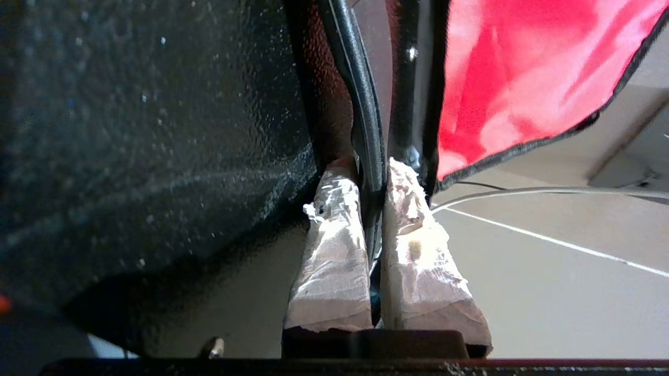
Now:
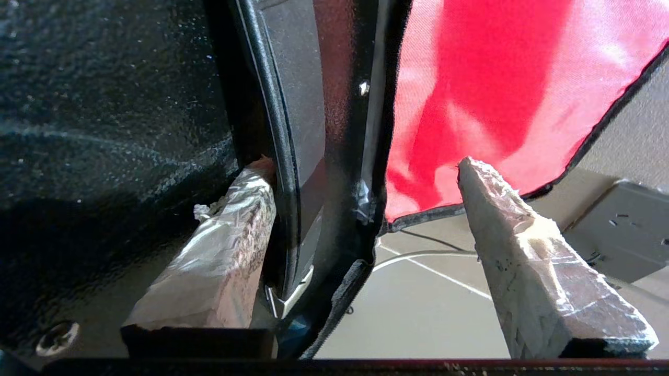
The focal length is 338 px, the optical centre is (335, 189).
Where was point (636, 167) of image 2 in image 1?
out of view
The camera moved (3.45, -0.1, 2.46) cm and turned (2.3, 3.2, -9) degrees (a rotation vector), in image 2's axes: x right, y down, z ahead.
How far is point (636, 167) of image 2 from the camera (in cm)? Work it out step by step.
Same point in image 1: out of view, so can't triangulate
Depth by eye ≈ 30.8 cm
